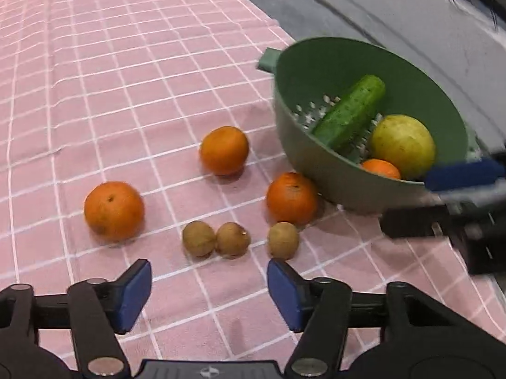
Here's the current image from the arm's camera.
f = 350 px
Shove the small brown fruit seen at 234,239 away from the green colander: does it go left or right in this picture?
[A] right
[B] left
B
To find the green colander in the image after spotting the small brown fruit seen at 234,239, should I look left or right?
[A] left
[B] right
B
